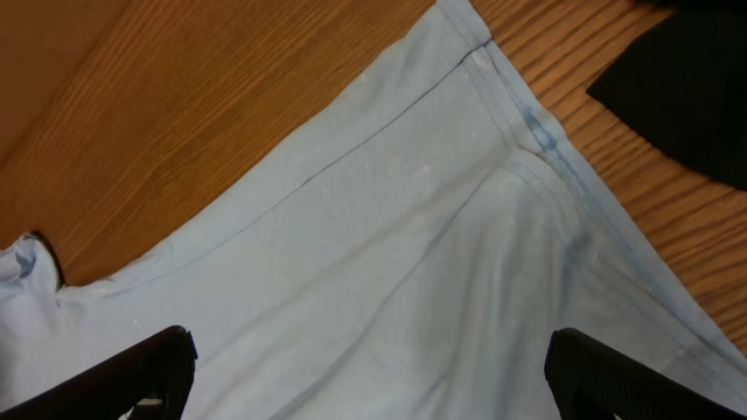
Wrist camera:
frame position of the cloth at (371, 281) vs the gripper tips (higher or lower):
higher
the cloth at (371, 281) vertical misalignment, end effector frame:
down by 3.4in
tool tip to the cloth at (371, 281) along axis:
5.9in
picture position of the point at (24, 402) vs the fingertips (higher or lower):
lower
